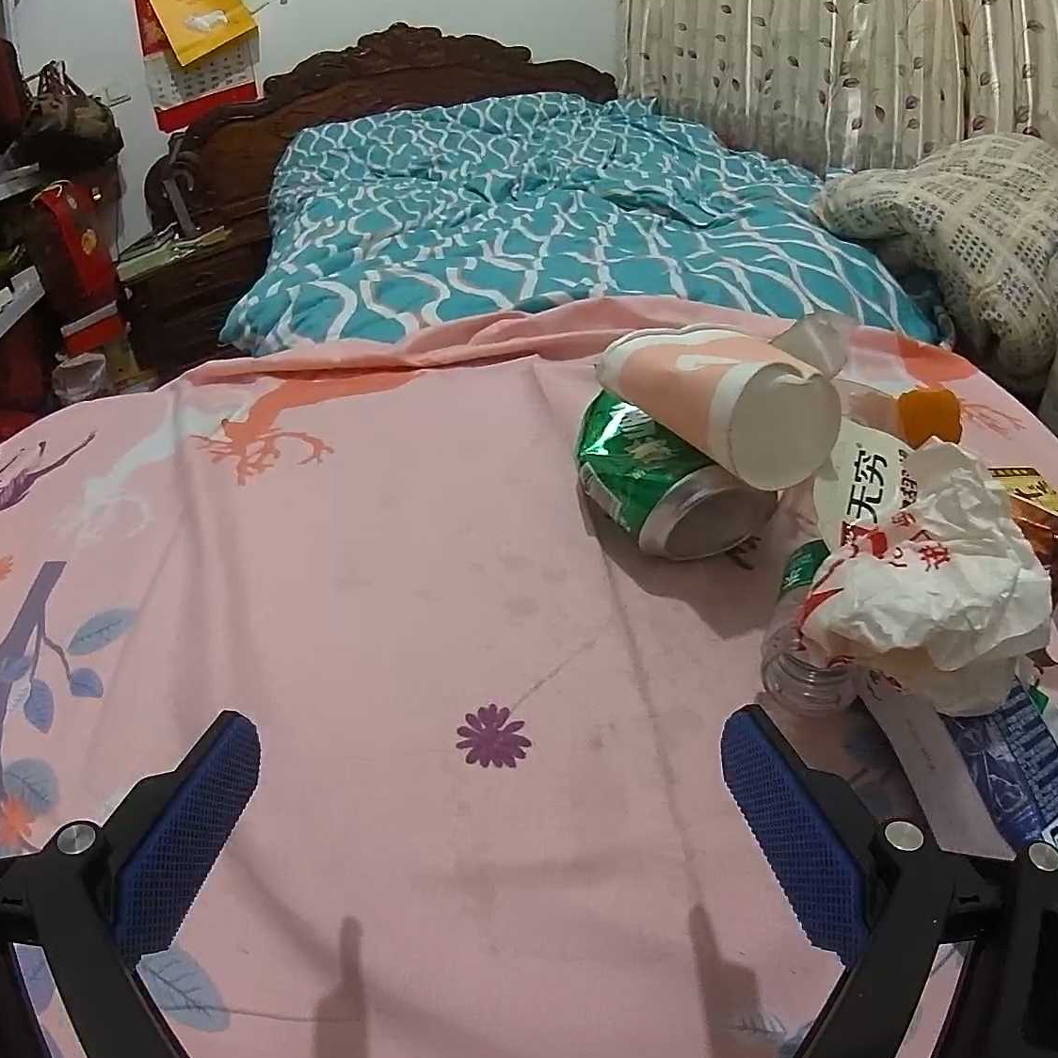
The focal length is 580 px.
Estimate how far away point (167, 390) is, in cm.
48.4
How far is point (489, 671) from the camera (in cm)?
22.5
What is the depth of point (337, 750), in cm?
20.1
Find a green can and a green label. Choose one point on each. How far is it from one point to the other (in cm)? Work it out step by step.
Green can: at (664, 490), depth: about 23.0 cm
Green label: at (805, 562), depth: about 19.5 cm
Gap in the image plane: about 5.5 cm
Depth gap = 23.0 - 19.5 = 3.5 cm
Distance = sqrt(gap in the image plane^2 + depth gap^2) = sqrt(5.5^2 + 3.5^2) = 6.5 cm
